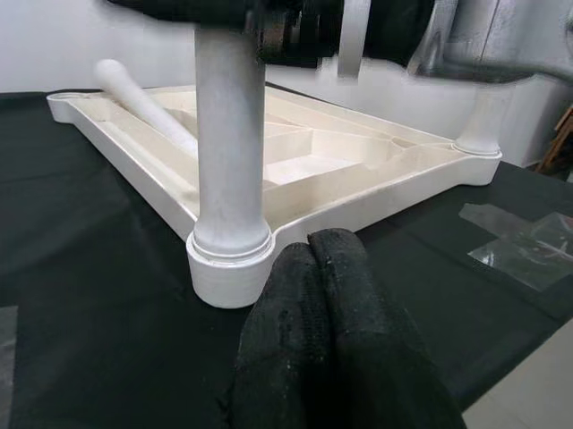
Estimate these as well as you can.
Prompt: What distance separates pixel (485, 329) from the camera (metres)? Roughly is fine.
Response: Looks like 0.24 metres.

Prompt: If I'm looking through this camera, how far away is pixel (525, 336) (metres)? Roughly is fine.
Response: Close to 0.24 metres.

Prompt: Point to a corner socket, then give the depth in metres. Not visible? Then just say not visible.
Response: (227, 260), 0.22 metres

